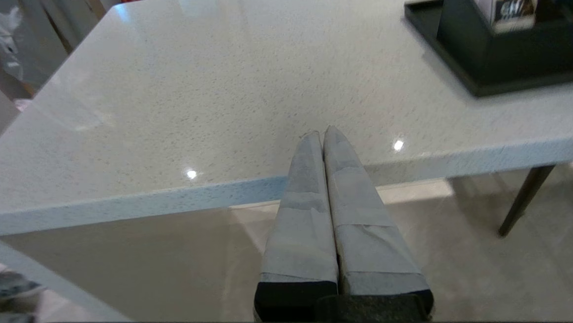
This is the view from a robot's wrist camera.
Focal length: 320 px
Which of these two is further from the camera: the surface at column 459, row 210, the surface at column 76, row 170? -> the surface at column 459, row 210
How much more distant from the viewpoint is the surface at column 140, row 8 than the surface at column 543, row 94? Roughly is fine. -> roughly 377 millimeters
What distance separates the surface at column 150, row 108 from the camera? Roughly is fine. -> roughly 433 millimeters
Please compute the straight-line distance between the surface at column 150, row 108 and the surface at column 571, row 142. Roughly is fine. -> roughly 481 millimeters
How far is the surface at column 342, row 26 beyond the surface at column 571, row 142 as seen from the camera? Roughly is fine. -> roughly 220 millimeters
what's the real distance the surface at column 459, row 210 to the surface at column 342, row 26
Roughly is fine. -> roughly 1016 millimeters
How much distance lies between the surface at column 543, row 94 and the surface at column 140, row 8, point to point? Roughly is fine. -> roughly 771 millimeters
